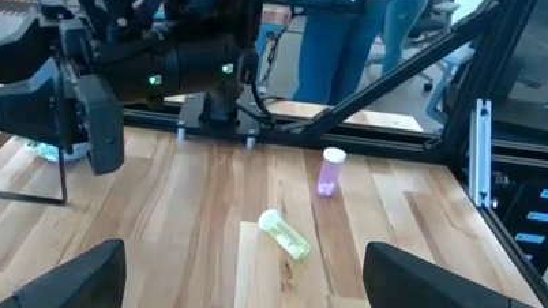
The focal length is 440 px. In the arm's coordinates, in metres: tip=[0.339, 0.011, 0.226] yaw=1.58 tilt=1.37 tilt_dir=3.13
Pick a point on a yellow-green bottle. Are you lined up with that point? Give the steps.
Yellow-green bottle: at (291, 241)
Where the gripper would land if lowered straight down: below the image
Offset right in the image ≈ 0.093 m
Offset up in the image ≈ 0.297 m
Image right, in the arm's axes = (cos(yaw), sin(yaw)) = (cos(1.58), sin(1.58)) = (-0.009, 1.000)
Image up, in the arm's axes = (-sin(yaw), cos(yaw)) = (-1.000, -0.009)
Move = offset right × image right + offset up × image up = 0.093 × (-0.009, 1.000) + 0.297 × (-1.000, -0.009) = (-0.298, 0.090) m
Target = tip + move = (0.339, 0.011) + (-0.298, 0.090) = (0.041, 0.101) m
Length of the move = √((-0.298)² + 0.090²) = 0.311 m
Lined up (within 0.02 m)? 0.311 ≥ 0.02, so no
